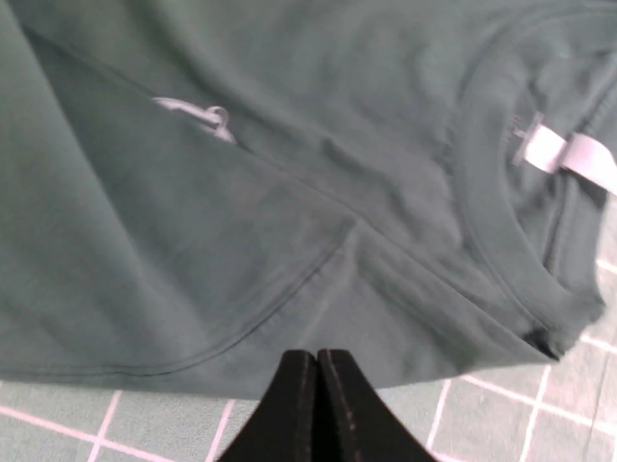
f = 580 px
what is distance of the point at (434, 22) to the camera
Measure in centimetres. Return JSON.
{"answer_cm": 31.0}
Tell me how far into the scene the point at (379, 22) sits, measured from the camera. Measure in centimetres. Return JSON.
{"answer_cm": 30.3}
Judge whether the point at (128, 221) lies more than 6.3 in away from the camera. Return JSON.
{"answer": true}
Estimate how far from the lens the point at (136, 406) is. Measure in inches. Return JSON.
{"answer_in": 10.3}
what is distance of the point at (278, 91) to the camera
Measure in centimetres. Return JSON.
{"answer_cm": 28.9}
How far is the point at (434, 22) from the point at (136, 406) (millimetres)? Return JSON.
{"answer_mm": 242}
